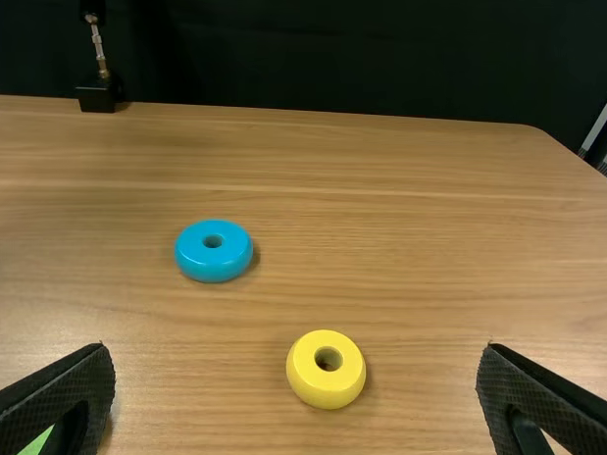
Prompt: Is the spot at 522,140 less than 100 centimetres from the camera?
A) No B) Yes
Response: B)

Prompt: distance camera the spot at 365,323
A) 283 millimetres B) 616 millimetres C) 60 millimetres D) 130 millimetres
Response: A)

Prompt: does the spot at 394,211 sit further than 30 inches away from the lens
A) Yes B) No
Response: B)

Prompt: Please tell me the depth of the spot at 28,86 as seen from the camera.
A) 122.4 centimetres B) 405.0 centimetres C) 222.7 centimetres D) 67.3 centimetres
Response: D)

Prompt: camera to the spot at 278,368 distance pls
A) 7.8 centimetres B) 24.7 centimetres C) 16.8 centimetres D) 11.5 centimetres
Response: B)

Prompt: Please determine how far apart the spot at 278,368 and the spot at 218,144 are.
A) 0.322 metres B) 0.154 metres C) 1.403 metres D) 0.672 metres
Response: A)

